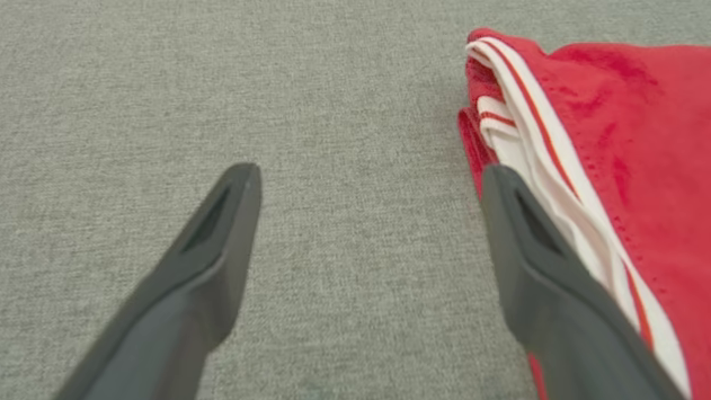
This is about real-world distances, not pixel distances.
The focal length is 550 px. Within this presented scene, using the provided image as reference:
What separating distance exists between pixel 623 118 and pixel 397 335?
0.104m

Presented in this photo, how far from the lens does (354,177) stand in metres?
0.196

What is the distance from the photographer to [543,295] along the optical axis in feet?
0.263

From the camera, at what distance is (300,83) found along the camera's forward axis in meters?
0.231

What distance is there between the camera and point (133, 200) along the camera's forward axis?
0.190 metres

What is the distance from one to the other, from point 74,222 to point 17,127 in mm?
62

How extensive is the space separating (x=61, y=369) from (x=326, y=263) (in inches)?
3.12

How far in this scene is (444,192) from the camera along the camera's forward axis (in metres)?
0.191

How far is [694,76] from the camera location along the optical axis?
7.45 inches

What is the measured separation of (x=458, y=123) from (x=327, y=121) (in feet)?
0.169

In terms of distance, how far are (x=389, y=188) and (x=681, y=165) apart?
0.093m

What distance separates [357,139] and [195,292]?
0.138 metres

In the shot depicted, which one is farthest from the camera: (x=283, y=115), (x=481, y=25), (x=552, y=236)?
(x=481, y=25)

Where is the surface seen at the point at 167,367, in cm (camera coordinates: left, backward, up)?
(2.3, -7.0, -2.1)

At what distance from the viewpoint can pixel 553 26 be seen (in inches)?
10.19

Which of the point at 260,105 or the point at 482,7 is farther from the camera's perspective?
the point at 482,7

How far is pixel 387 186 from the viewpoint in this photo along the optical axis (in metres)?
0.193

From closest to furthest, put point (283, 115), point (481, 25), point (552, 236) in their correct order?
point (552, 236) < point (283, 115) < point (481, 25)

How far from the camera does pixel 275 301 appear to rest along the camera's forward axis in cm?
16.6

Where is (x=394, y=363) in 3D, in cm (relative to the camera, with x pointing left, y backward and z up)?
(-1.2, -15.5, -4.4)

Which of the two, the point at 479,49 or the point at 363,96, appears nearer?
the point at 479,49

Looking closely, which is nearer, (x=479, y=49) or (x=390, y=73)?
(x=479, y=49)

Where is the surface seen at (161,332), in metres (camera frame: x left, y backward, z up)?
(0.025, -0.072, -0.017)
